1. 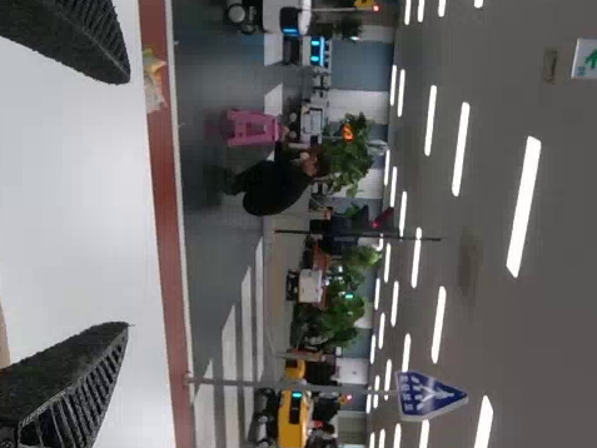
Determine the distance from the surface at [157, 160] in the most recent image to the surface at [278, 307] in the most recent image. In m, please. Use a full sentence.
The surface at [157, 160] in the most recent image and the surface at [278, 307] in the most recent image are 5.97 m apart.

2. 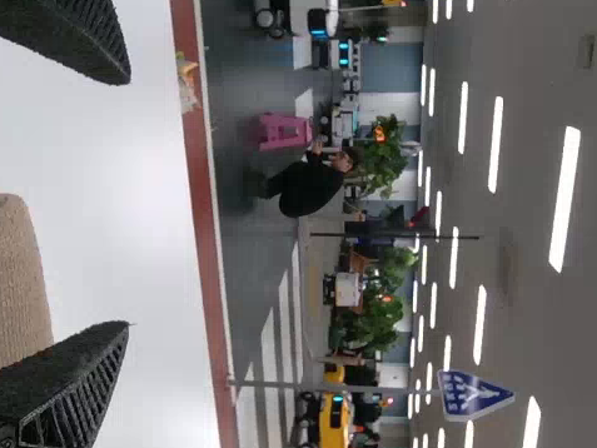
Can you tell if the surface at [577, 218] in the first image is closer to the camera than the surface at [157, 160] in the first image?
no

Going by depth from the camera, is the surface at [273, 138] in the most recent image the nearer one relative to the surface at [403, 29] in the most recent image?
yes

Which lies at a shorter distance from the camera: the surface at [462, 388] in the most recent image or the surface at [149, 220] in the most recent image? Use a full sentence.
Looking at the surface at [462, 388] in the most recent image and the surface at [149, 220] in the most recent image, what sits nearer the lens is the surface at [149, 220] in the most recent image.

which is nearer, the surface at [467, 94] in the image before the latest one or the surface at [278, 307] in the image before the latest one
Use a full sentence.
Measured from the camera, the closer of the surface at [467, 94] in the image before the latest one and the surface at [278, 307] in the image before the latest one is the surface at [467, 94] in the image before the latest one.

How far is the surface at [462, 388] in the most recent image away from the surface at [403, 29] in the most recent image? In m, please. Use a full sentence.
The Euclidean distance from the surface at [462, 388] in the most recent image to the surface at [403, 29] in the most recent image measures 8.50 m.

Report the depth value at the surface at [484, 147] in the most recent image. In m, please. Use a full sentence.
The z-distance from the camera to the surface at [484, 147] in the most recent image is 7.13 m.

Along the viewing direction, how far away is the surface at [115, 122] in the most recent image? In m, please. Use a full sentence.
The surface at [115, 122] in the most recent image appears at a camera distance of 0.45 m.

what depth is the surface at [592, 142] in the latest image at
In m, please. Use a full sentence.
The camera is separated from the surface at [592, 142] in the latest image by 3.59 m.

